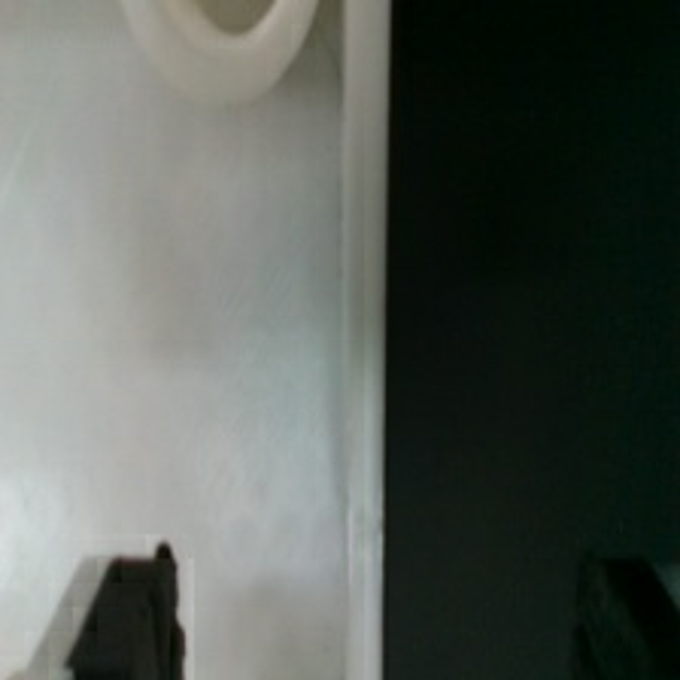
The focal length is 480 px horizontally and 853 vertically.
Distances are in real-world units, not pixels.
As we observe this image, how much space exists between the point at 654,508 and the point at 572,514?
0.073 feet

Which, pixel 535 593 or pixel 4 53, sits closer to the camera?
pixel 4 53

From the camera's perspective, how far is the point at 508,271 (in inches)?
4.35

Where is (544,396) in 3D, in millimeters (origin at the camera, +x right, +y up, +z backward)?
(49, -8, -117)

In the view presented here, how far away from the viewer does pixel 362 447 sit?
0.384 feet

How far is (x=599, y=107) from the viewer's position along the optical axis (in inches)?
4.11

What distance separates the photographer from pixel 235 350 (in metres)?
0.11

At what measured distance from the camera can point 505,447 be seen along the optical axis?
0.392 feet

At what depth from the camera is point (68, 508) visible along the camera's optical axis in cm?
11.5

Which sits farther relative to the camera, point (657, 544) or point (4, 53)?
point (657, 544)

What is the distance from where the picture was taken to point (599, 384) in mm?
118

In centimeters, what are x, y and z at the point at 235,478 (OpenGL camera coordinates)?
(-2.7, -2.0, -11.6)

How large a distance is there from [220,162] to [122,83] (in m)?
0.02

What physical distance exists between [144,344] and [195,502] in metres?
0.03

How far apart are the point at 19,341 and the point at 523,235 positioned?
0.372 feet

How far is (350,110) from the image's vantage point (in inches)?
4.01

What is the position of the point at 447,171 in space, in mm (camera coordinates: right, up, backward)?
(23, 20, -105)

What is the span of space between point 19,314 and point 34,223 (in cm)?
1.3

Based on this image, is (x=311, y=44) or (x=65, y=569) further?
(x=65, y=569)

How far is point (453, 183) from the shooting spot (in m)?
0.11
